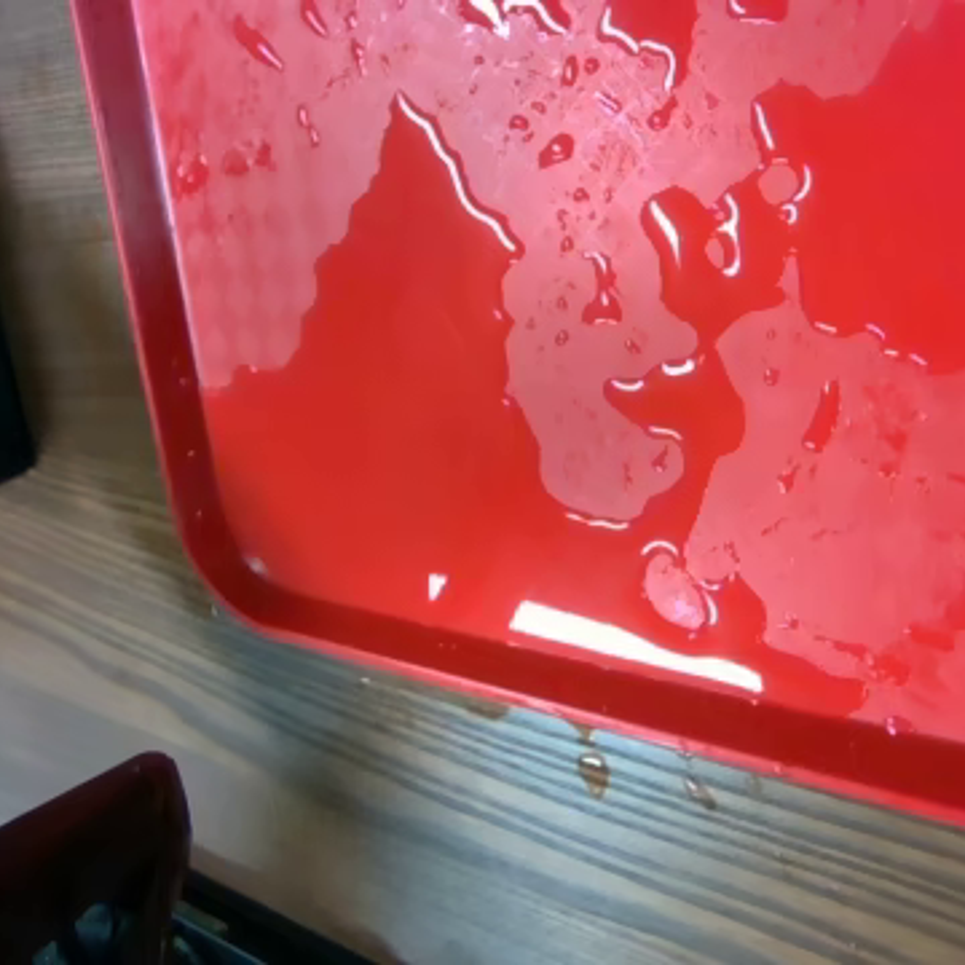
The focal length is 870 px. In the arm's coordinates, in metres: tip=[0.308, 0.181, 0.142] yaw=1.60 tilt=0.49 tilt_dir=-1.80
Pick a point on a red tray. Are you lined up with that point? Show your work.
Red tray: pixel (810, 392)
Going straight down, the gripper lands at: (879, 459)
Error right in the image ≈ -0.020 m
Error up in the image ≈ 0.016 m
Image right, in the arm's axes = (cos(yaw), sin(yaw)) = (cos(1.60), sin(1.60)) = (-0.029, 1.000)
Image up, in the arm's axes = (-sin(yaw), cos(yaw)) = (-1.000, -0.029)
Move = error right × image right + error up × image up = -0.020 × (-0.029, 1.000) + 0.016 × (-1.000, -0.029) = (-0.015, -0.020) m
New position = tip + move = (0.308, 0.181) + (-0.015, -0.020) = (0.293, 0.161) m
Distance to move = √((-0.015)² + (-0.020)²) = 0.025 m
Lined up (within 0.02 m)? 0.025 ≥ 0.02, so no
